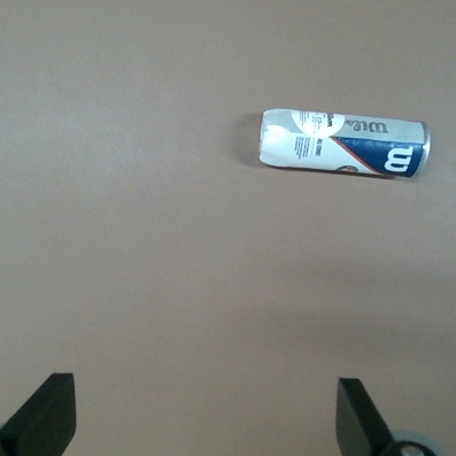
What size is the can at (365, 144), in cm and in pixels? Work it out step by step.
Real span ≈ 21.4 cm
Endpoints: (261, 135), (428, 150)
Apparent span = √((428 - 261)² + (150 - 135)²) = 168 px
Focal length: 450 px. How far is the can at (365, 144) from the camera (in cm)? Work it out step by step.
Distance from the camera = focal length · real span / apparent span = 450 · 21.4 / 168 = 57.3 cm
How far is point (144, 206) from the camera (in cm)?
64.3
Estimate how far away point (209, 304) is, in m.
0.658
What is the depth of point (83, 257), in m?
0.650
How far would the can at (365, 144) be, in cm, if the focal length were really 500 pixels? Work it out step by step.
Distance from the camera = focal length · real span / apparent span = 500 · 21.4 / 168 = 63.7 cm
